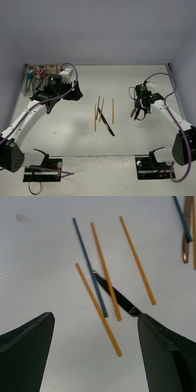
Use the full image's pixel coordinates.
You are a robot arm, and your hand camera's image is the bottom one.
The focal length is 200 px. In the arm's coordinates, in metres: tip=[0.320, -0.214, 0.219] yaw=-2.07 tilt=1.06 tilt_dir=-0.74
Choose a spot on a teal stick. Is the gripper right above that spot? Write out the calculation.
Teal stick: pixel (177, 204)
Where the gripper would land: (52, 318)
Error right in the image ≈ 0.259 m
Error up in the image ≈ 0.253 m
Image right, in the arm's axes = (cos(yaw), sin(yaw)) = (cos(-2.07), sin(-2.07)) = (-0.479, -0.878)
Image up, in the arm's axes = (-sin(yaw), cos(yaw)) = (0.878, -0.479)
Move = error right * image right + error up * image up = 0.259 * (-0.479, -0.878) + 0.253 * (0.878, -0.479) = (0.098, -0.349) m
Goal = tip + move = (0.320, -0.214) + (0.098, -0.349) = (0.418, -0.563) m
Length of the move = sqrt(0.098^2 + (-0.349)^2) = 0.362 m
Lined up (within 0.02 m)? 0.362 >= 0.02, so no
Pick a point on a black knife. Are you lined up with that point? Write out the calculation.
Black knife: pixel (116, 293)
Where the gripper would land: (52, 318)
Error right in the image ≈ 0.115 m
Error up in the image ≈ 0.048 m
Image right, in the arm's axes = (cos(yaw), sin(yaw)) = (cos(-2.07), sin(-2.07)) = (-0.479, -0.878)
Image up, in the arm's axes = (-sin(yaw), cos(yaw)) = (0.878, -0.479)
Move = error right * image right + error up * image up = 0.115 * (-0.479, -0.878) + 0.048 * (0.878, -0.479) = (-0.013, -0.124) m
Goal = tip + move = (0.320, -0.214) + (-0.013, -0.124) = (0.307, -0.338) m
Length of the move = sqrt((-0.013)^2 + (-0.124)^2) = 0.125 m
Lined up (within 0.02 m)? 0.125 >= 0.02, so no
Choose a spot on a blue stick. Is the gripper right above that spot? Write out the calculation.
Blue stick: pixel (88, 266)
Where the gripper would land: (52, 318)
Error right in the image ≈ 0.059 m
Error up in the image ≈ 0.092 m
Image right, in the arm's axes = (cos(yaw), sin(yaw)) = (cos(-2.07), sin(-2.07)) = (-0.479, -0.878)
Image up, in the arm's axes = (-sin(yaw), cos(yaw)) = (0.878, -0.479)
Move = error right * image right + error up * image up = 0.059 * (-0.479, -0.878) + 0.092 * (0.878, -0.479) = (0.053, -0.096) m
Goal = tip + move = (0.320, -0.214) + (0.053, -0.096) = (0.373, -0.310) m
Length of the move = sqrt(0.053^2 + (-0.096)^2) = 0.110 m
Lined up (within 0.02 m)? 0.110 >= 0.02, so no
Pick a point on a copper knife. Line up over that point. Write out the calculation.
Copper knife: pixel (188, 208)
Where the gripper would land: (52, 318)
Error right in the image ≈ 0.292 m
Error up in the image ≈ 0.252 m
Image right, in the arm's axes = (cos(yaw), sin(yaw)) = (cos(-2.07), sin(-2.07)) = (-0.479, -0.878)
Image up, in the arm's axes = (-sin(yaw), cos(yaw)) = (0.878, -0.479)
Move = error right * image right + error up * image up = 0.292 * (-0.479, -0.878) + 0.252 * (0.878, -0.479) = (0.081, -0.377) m
Goal = tip + move = (0.320, -0.214) + (0.081, -0.377) = (0.401, -0.591) m
Length of the move = sqrt(0.081^2 + (-0.377)^2) = 0.386 m
Lined up before moving (within 0.02 m)? 0.386 >= 0.02, so no
